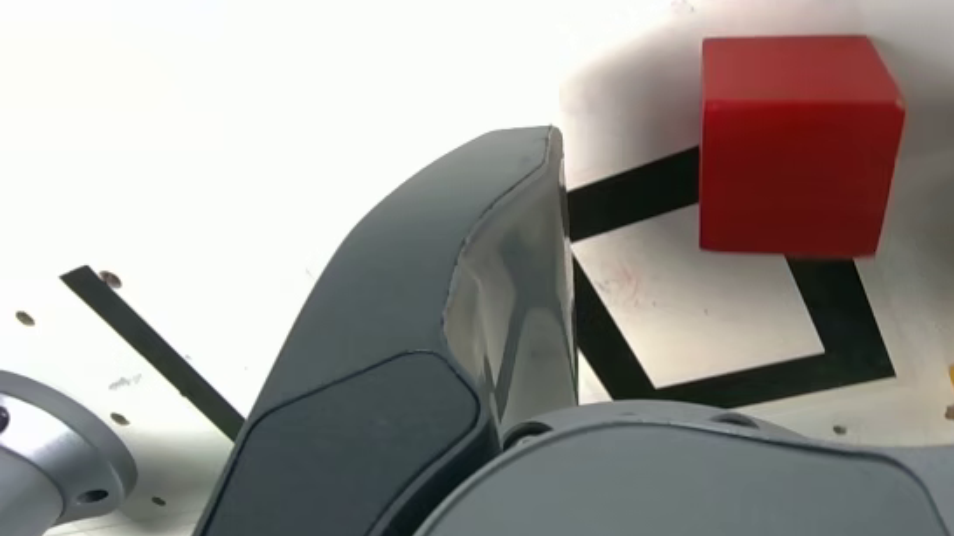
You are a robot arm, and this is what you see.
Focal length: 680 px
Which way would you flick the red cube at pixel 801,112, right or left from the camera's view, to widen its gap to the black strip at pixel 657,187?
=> right
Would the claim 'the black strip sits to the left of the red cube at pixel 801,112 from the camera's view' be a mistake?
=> no
